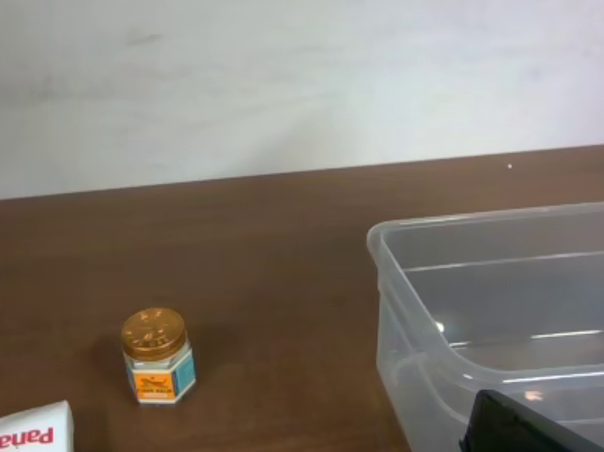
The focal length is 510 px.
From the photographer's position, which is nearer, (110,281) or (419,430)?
(419,430)

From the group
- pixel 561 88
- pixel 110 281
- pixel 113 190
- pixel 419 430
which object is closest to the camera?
pixel 419 430

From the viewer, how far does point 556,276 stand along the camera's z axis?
0.341m

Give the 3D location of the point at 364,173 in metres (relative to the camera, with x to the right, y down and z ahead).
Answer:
(0.071, -0.062, 0.628)

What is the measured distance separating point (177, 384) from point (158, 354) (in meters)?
0.027

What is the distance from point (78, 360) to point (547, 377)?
28.4 centimetres

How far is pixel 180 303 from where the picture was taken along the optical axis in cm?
39.6

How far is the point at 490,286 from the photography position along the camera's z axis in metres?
0.334

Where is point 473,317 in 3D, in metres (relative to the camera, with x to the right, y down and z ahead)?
(0.109, 0.060, 0.346)

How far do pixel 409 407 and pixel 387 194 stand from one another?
32.5 centimetres

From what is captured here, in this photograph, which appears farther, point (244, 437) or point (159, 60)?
point (159, 60)

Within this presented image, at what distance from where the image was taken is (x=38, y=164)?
564mm

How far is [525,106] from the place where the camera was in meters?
0.661

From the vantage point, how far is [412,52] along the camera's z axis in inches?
23.71

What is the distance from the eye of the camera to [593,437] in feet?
0.731

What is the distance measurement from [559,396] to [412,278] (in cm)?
12.3

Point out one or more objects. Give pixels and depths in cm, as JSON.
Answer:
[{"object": "jar", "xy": [156, 354], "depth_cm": 28.0}]

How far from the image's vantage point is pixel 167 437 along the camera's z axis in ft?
0.931
